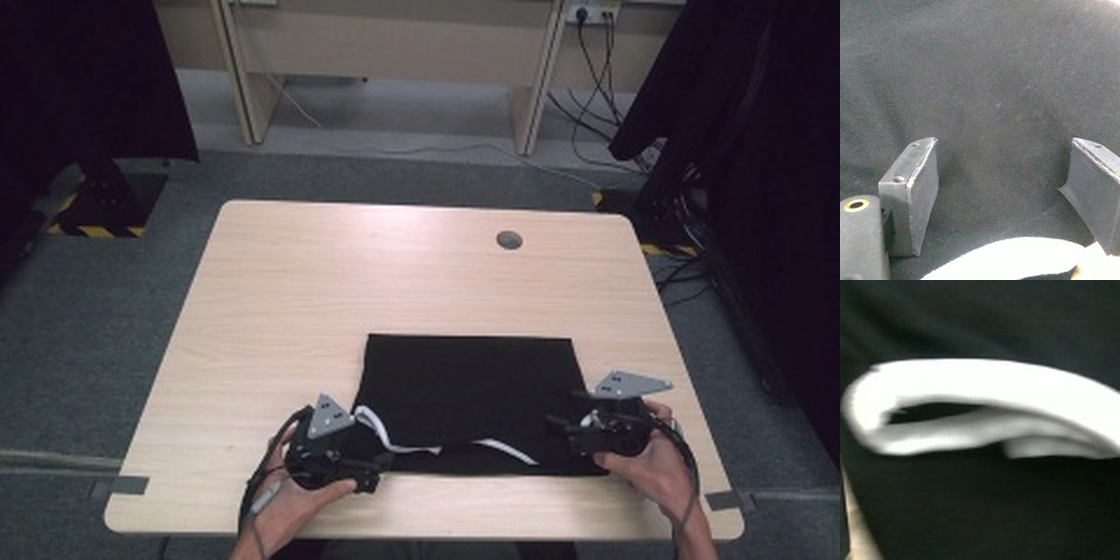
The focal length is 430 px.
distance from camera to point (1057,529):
12.4 cm
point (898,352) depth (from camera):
14.9 cm
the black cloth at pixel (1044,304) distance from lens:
17.1 cm
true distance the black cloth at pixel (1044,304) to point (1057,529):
9.1 cm
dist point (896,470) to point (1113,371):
8.9 cm
